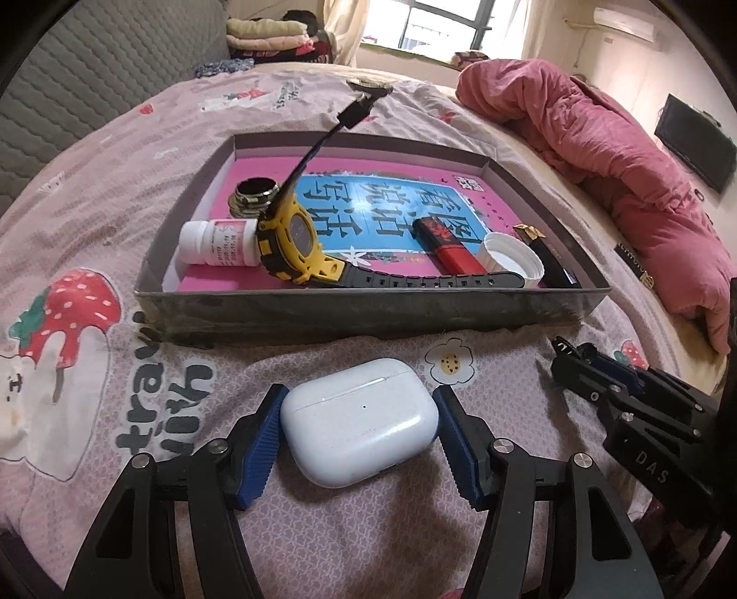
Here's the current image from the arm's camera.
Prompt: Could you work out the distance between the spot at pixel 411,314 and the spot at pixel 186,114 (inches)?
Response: That's roughly 21.1 in.

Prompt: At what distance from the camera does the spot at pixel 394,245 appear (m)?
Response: I'd say 0.185 m.

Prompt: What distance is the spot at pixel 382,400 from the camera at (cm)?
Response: Estimated at 10.2 cm.

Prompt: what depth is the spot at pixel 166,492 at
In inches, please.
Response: About 2.2 in from the camera.

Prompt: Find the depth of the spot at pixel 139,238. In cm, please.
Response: About 16.2 cm.

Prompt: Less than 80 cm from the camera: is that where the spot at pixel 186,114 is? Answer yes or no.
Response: yes

